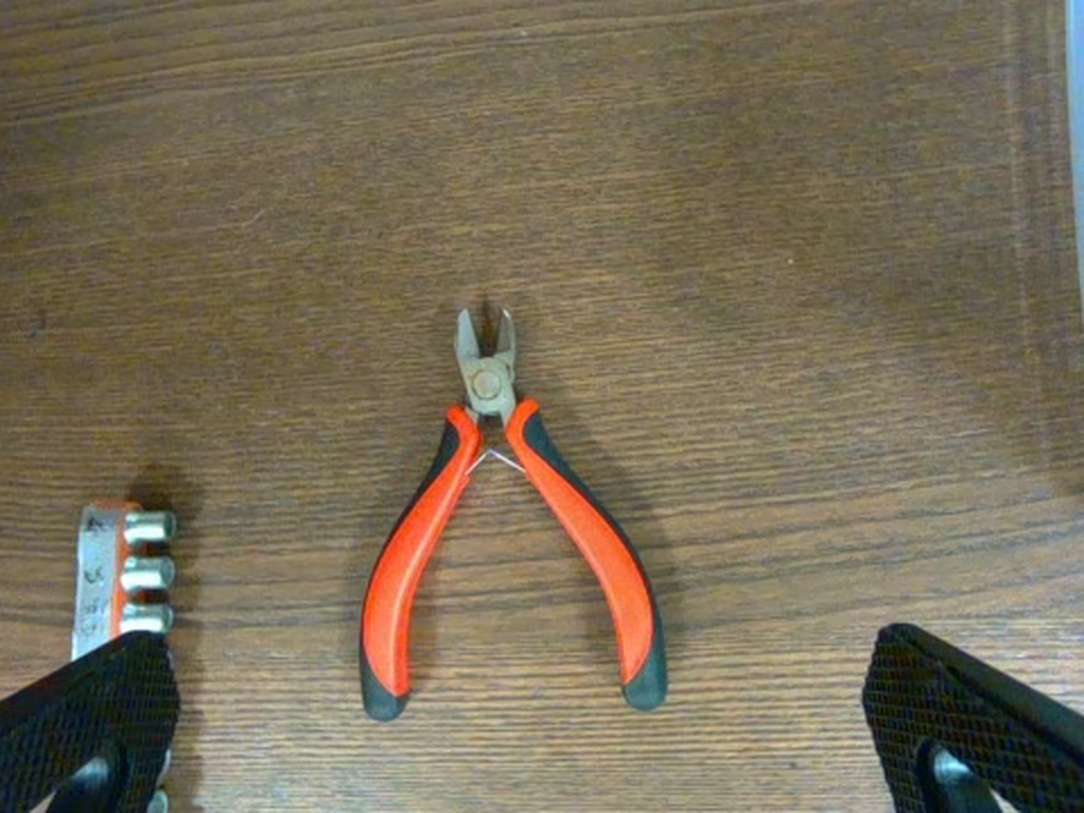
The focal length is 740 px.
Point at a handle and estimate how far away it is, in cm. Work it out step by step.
Position in the image: (597, 534)
Endpoints: (529, 401), (663, 697)
Apparent span = sqrt((663 - 529)**2 + (697 - 401)**2) = 325 px
Physical span ~ 8.0 cm
Distance from the camera = focal length * physical span / apparent span = 740 * 8.0 / 325 = 18.2 cm
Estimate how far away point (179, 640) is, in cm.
20.5
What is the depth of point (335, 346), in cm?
21.1
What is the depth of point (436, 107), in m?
0.217
